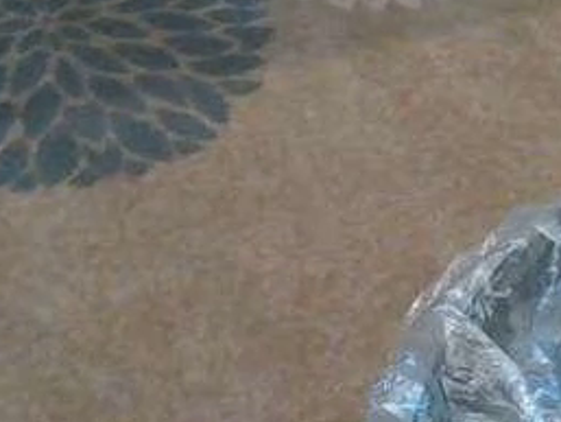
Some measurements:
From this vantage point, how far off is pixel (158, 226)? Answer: 25.0 in
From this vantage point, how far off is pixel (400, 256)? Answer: 25.0 in
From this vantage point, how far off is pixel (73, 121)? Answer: 27.3 in
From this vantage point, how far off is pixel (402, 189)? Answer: 26.7 in
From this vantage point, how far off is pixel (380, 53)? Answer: 30.8 in
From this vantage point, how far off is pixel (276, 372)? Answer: 22.1 in
